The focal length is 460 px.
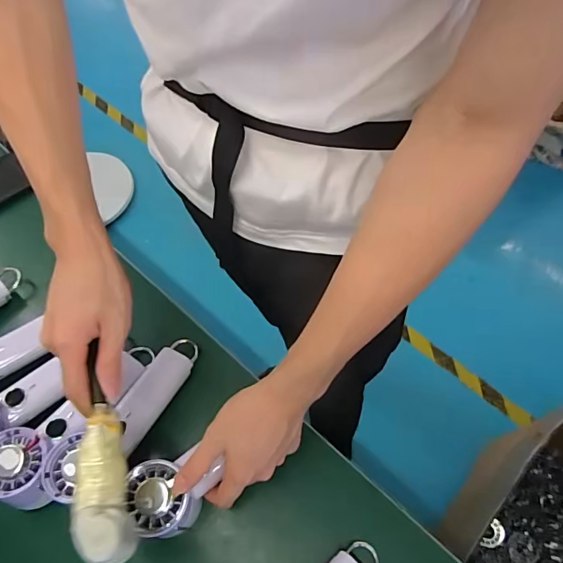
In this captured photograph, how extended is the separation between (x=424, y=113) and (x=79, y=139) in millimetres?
271

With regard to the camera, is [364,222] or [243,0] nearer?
[243,0]

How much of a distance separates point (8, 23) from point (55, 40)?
0.04m

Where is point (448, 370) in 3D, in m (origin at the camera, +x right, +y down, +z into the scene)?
(0.479, 0.261, 1.278)

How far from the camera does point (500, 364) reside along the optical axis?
2.03 m

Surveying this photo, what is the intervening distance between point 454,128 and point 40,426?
1.434 ft

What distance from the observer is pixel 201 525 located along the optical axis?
1.407ft

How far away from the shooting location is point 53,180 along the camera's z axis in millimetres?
366

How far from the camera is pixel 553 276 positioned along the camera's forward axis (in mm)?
2047

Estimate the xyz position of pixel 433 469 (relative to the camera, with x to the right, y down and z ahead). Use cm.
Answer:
(38.3, 47.6, 110.1)

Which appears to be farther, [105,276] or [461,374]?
[461,374]

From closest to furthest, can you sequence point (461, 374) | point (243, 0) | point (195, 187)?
1. point (243, 0)
2. point (195, 187)
3. point (461, 374)

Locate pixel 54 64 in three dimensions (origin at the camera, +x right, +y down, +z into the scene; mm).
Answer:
(-174, -165, 369)

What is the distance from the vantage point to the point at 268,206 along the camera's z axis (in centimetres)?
40.1

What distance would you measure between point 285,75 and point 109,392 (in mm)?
279

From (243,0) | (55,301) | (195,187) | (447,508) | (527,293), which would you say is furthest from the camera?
(527,293)

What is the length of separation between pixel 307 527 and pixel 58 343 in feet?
0.94

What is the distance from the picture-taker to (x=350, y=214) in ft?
1.28

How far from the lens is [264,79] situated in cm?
32.7

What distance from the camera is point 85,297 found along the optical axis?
1.205 ft

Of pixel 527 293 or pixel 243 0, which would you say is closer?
pixel 243 0

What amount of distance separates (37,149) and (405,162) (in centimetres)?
27.4

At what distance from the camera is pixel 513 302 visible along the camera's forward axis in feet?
6.91
